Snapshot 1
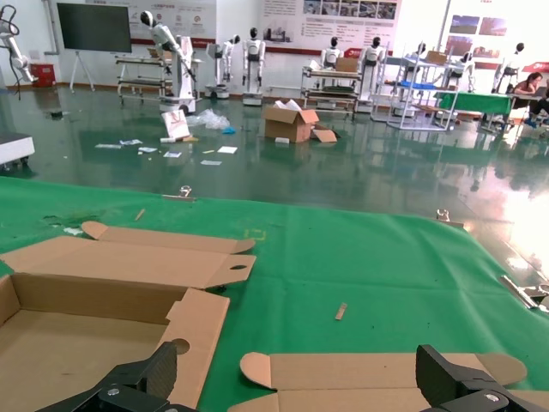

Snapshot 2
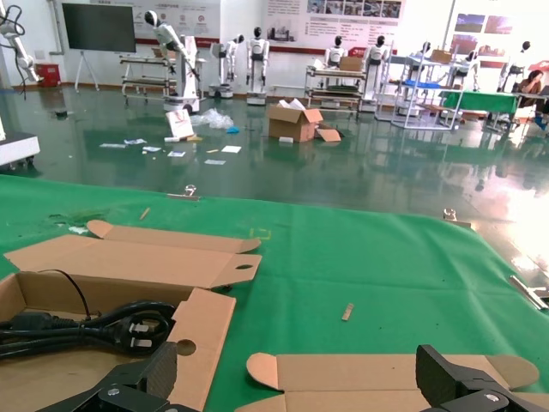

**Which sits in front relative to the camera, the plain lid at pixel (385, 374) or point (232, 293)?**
plain lid at pixel (385, 374)

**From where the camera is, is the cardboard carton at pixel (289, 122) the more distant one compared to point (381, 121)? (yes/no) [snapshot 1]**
No.

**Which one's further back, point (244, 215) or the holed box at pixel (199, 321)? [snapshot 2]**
point (244, 215)

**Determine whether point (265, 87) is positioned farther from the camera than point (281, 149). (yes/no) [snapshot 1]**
Yes.

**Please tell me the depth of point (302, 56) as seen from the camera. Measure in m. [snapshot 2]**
5.6

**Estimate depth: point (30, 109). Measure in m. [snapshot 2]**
4.6

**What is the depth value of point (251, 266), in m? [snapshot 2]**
0.5

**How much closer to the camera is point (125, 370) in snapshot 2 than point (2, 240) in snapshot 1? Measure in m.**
0.4

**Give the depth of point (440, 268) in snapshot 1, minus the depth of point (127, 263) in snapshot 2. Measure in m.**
0.1

